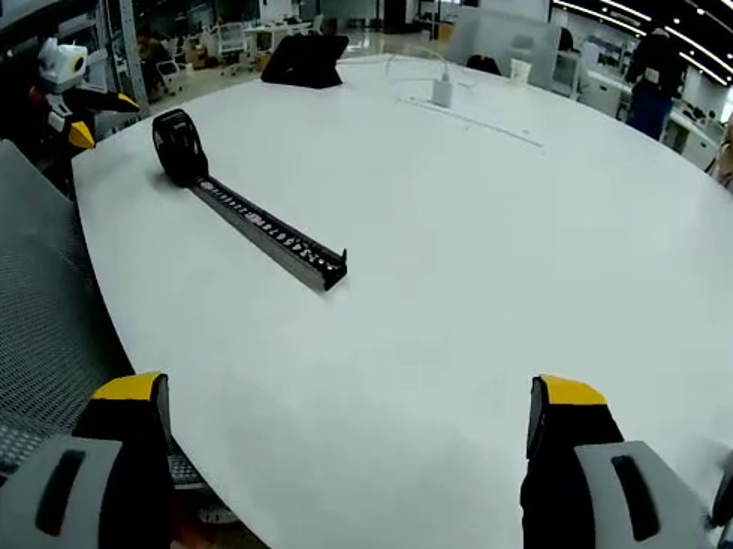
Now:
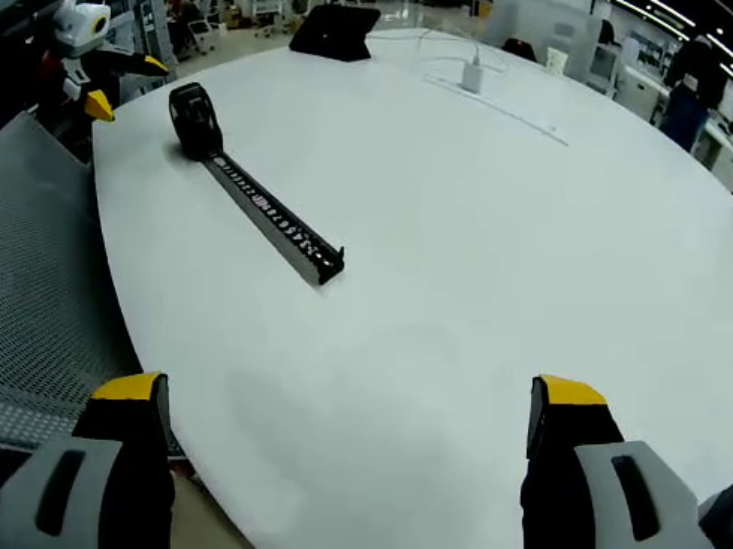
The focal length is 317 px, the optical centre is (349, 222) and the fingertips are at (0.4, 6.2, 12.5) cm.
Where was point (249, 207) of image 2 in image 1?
[242, 224]
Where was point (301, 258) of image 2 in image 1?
[303, 266]
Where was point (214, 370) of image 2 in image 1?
[214, 379]
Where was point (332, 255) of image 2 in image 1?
[335, 260]
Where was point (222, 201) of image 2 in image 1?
[212, 221]
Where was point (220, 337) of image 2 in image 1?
[223, 348]
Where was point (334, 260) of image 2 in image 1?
[337, 264]
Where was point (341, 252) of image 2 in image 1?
[344, 256]
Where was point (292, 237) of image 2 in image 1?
[291, 247]
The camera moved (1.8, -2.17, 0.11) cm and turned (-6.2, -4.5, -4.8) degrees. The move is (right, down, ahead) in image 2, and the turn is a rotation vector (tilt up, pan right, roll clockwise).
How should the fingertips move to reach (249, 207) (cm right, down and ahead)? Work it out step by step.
In image 1: (242, 224)
Lens distortion: small
With the camera's turn undone = (242, 224) rotated by (6.2, 4.5, 4.8) degrees = (270, 182)
Disparity in y = 182 − 207 = -25 px
Pixels from centre = 182 − 222 = -40 px
Depth = (focal length × move down − pixels from centre × move ahead) / disparity = (317 × (-2.17) − (-40) × 0.11) / (-25) = (-687.89 − (-4.4)) / (-25) = -683.49 / (-25) = 27.3 cm
Right of the camera ≈ -9.0 cm
Down from the camera ≈ -1.4 cm
Offset = (right, down, depth) − fingertips = (-9.0, -1.4, 27.3) − (0.4, 6.2, 12.5) = (-9.4, -7.6, 14.8) cm
Between the fingers? no
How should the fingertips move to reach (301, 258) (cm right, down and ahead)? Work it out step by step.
In image 1: (303, 266)
Lens distortion: small
With the camera's turn undone = (303, 266) rotated by (6.2, 4.5, 4.8) degrees = (326, 228)
Disparity in y = 228 − 258 = -30 px
Pixels from centre = 228 − 222 = 6 px
Depth = (focal length × move down − pixels from centre × move ahead) / disparity = (317 × (-2.17) − 6 × 0.11) / (-30) = (-687.89 − 0.66) / (-30) = -688.55 / (-30) = 23.0 cm
Right of the camera = (x − centre x) × depth / focal length = (301 − 349) × 23.0 / 317 = -3.5 cm
Down from the camera = (y − centre y) × depth / focal length = (258 − 222) × 23.0 / 317 = 2.6 cm
Offset = (right, down, depth) − fingertips = (-3.5, 2.6, 23.0) − (0.4, 6.2, 12.5) = (-3.9, -3.6, 10.5) cm
Between the fingers? no
